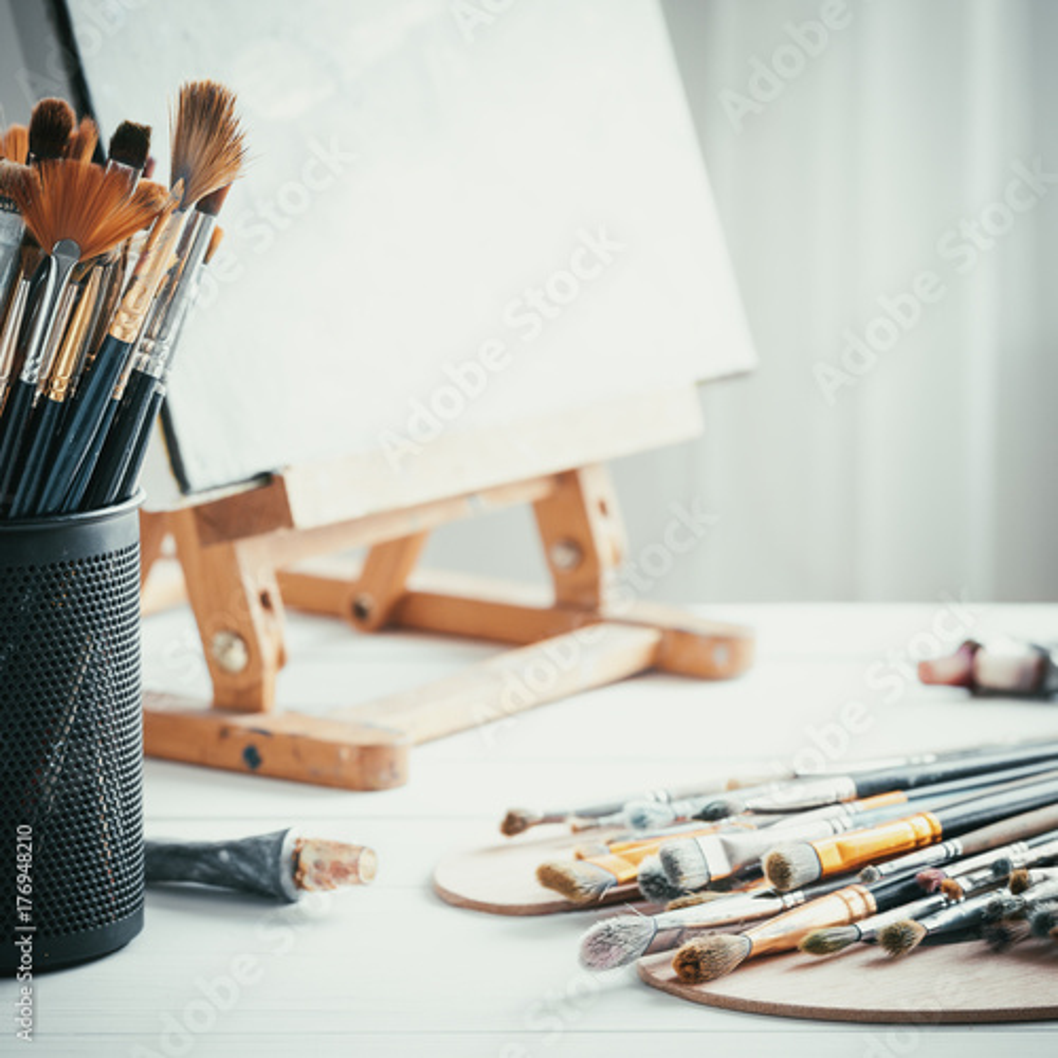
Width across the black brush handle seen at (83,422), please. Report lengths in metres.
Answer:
0.007 metres.
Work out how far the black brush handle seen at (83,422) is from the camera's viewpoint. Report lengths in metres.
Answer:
0.529 metres.
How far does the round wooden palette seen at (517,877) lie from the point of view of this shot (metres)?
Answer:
0.591 metres.
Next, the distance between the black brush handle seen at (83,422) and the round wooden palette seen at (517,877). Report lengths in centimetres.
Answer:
15.5 centimetres.
